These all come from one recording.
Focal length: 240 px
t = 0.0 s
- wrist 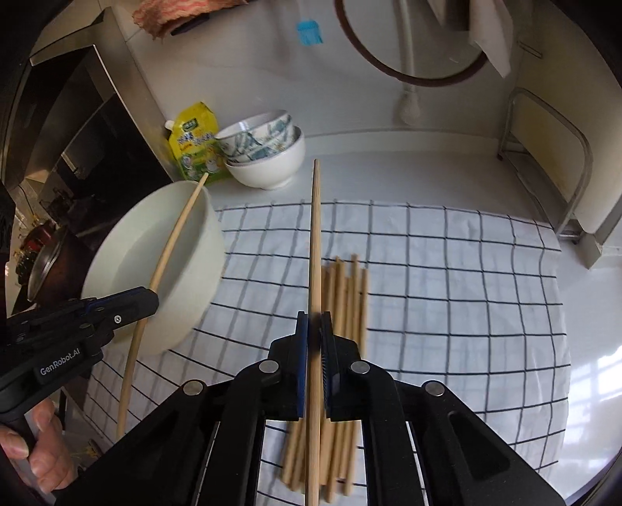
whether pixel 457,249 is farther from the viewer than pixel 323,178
no
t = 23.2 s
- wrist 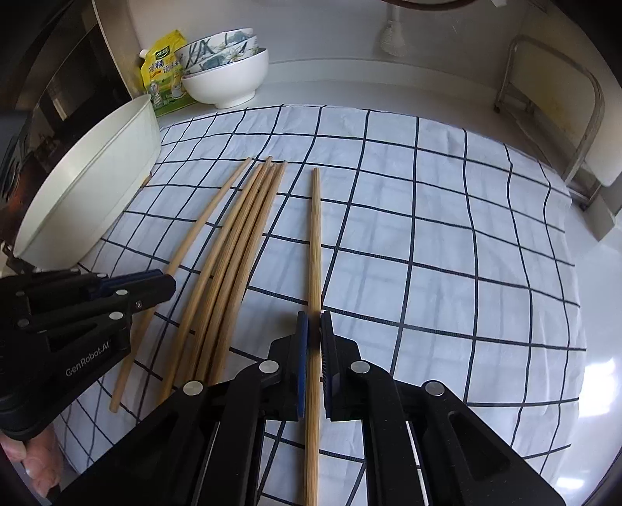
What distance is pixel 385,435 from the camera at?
I'd say 4.7 cm.
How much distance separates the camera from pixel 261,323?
That's 13.2 cm.
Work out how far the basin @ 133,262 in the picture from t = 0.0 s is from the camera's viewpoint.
About 34.3 cm.
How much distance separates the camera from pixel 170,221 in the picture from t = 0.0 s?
It's roughly 37.5 cm from the lens.
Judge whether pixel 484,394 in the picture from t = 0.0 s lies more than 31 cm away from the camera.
no
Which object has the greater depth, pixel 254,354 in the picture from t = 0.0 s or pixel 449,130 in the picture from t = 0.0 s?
Pixel 449,130 in the picture from t = 0.0 s is deeper.
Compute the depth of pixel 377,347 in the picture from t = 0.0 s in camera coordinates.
Looks like 21.6 cm.
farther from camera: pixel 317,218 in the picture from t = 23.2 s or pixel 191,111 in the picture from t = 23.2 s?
Pixel 191,111 in the picture from t = 23.2 s is further.
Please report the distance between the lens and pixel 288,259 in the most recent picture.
Looks like 15.0 cm.
